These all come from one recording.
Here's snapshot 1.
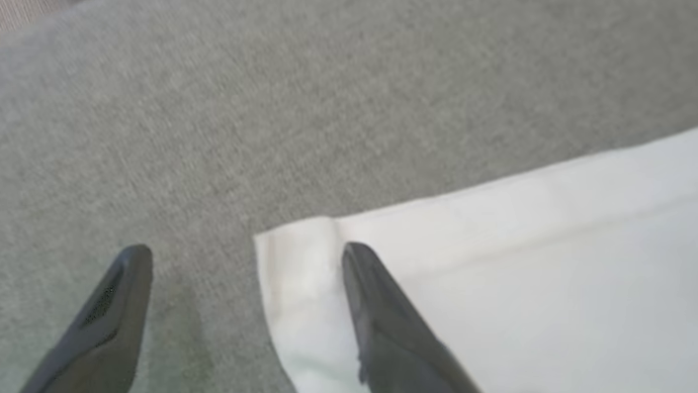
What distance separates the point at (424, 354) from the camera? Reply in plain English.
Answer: Relative to the camera, the point at (424, 354) sits at a depth of 0.078m.
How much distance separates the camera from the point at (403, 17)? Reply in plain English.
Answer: The estimated depth of the point at (403, 17) from the camera is 0.146m.
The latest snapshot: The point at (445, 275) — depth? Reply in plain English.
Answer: The point at (445, 275) has a depth from the camera of 0.120m.
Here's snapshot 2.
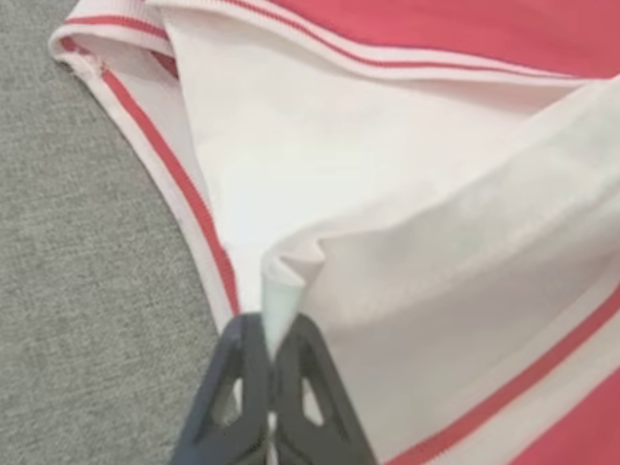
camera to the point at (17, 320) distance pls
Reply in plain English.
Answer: The distance from the camera to the point at (17, 320) is 0.138m.
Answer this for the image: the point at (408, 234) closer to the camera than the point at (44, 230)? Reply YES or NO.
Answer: YES
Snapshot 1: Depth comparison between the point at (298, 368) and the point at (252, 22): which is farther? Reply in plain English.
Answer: Seen from the camera, of the point at (298, 368) and the point at (252, 22) the further one is the point at (252, 22).
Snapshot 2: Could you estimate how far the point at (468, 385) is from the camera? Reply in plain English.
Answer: The range from the camera to the point at (468, 385) is 0.143m.
